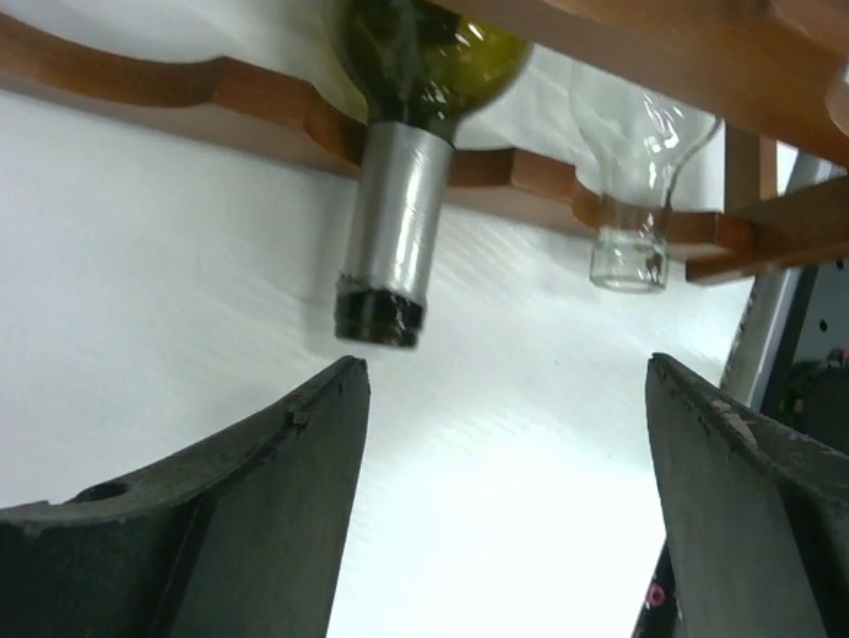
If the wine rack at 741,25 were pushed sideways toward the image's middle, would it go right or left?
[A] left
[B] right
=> [A] left
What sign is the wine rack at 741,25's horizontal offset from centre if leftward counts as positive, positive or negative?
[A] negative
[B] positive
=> [A] negative
